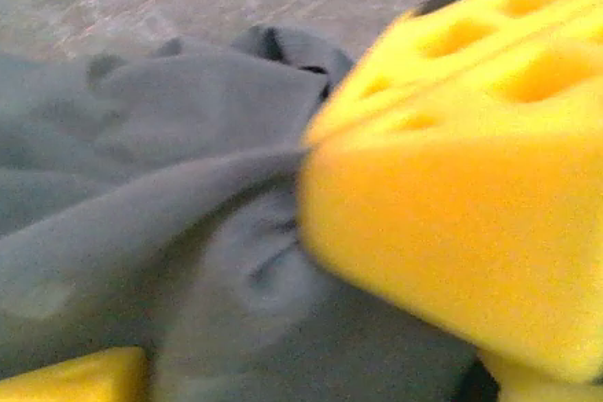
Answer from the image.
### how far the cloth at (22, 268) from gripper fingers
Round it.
5 cm from the fingertips.

